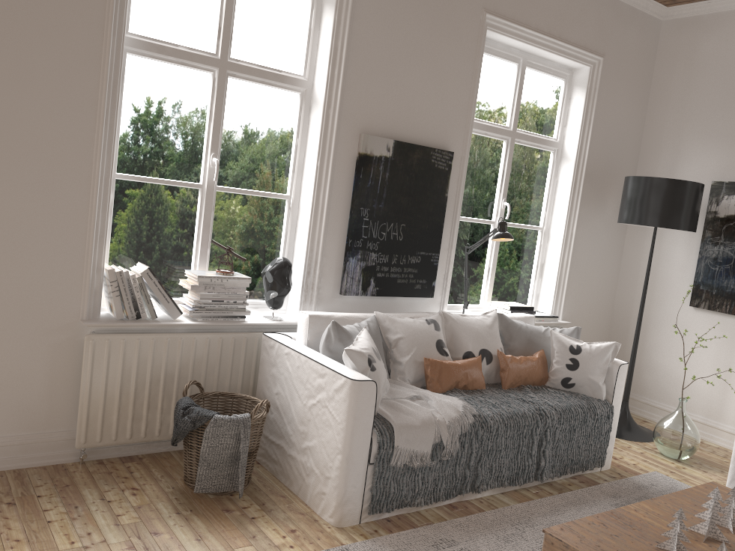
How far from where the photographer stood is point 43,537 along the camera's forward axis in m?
2.42

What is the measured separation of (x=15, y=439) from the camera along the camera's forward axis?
291cm

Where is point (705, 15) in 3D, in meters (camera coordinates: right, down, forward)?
(2.46, -1.90, 4.84)

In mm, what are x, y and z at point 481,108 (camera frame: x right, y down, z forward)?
(765, -1125, 4461)

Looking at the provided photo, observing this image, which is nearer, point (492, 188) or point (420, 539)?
point (420, 539)

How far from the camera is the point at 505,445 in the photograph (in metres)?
3.25

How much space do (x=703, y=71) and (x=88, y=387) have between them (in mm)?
4589

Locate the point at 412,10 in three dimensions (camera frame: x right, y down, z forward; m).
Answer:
(0.25, -1.51, 3.76)

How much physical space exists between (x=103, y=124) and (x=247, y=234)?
99 centimetres

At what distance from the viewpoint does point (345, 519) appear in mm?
2780

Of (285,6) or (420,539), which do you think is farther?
(285,6)

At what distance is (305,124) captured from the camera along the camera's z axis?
368 centimetres

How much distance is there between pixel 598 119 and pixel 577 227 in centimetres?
80

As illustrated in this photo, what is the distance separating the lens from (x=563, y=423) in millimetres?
3506

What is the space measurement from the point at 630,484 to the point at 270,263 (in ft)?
7.61

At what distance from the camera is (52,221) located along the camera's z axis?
2.85 m

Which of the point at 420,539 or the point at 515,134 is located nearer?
the point at 420,539

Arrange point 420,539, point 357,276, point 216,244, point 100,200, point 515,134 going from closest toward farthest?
point 420,539 < point 100,200 < point 216,244 < point 357,276 < point 515,134

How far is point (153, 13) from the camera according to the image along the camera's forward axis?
315 centimetres

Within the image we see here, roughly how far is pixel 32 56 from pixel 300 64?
1391 millimetres

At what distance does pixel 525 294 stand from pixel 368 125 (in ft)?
6.64

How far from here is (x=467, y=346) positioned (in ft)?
12.0

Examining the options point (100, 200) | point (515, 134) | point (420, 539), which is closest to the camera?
point (420, 539)
